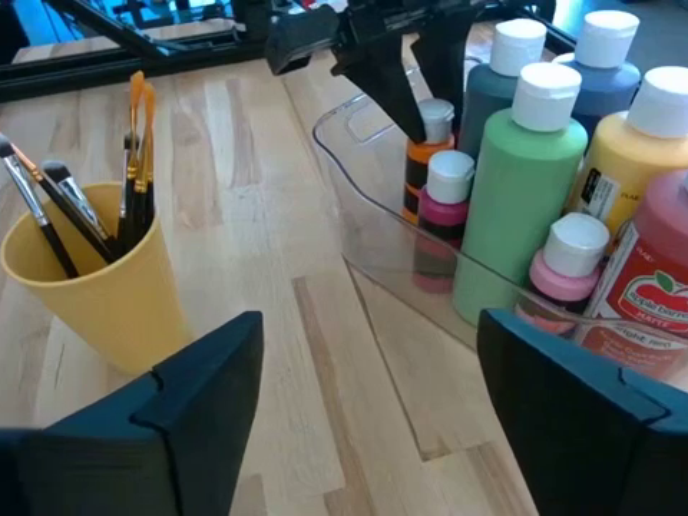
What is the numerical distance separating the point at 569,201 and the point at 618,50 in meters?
0.088

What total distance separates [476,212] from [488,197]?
0.015 m

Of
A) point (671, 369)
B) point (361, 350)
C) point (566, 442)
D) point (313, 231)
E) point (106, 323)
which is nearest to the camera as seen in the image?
point (566, 442)

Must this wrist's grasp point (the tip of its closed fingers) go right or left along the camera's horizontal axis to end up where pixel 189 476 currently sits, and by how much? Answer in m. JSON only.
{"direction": "left", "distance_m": 0.030}

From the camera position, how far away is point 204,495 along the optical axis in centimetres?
6.8

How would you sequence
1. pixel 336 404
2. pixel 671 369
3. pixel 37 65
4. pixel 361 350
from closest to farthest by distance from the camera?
1. pixel 671 369
2. pixel 336 404
3. pixel 361 350
4. pixel 37 65

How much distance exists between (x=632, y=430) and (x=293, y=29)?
25.8 cm

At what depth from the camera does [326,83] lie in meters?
0.576

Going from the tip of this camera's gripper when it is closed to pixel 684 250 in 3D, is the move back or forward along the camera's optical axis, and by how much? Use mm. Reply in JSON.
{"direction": "forward", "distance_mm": 68}

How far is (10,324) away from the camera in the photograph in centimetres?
33.7

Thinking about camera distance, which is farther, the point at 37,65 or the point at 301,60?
the point at 37,65

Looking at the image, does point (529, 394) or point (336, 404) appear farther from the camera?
point (336, 404)

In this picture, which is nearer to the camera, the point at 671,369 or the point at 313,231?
the point at 671,369

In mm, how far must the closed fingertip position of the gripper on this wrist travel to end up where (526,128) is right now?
157

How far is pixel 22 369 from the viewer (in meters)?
0.310

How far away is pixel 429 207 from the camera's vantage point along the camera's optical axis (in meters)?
0.291

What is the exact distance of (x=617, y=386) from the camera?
71 mm

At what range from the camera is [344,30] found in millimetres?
278

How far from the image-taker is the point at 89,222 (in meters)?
0.270

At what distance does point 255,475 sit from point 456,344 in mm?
148

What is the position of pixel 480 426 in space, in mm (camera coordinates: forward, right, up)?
(271, 79, -97)

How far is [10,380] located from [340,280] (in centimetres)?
23.3

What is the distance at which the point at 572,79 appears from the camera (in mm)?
208

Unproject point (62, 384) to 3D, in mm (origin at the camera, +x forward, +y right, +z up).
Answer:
(301, -184, -83)

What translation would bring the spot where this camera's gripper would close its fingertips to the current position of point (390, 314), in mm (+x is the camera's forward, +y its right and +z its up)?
(220, 23, -22)

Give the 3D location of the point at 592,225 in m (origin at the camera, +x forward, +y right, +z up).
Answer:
(0.227, 0.121, 0.016)
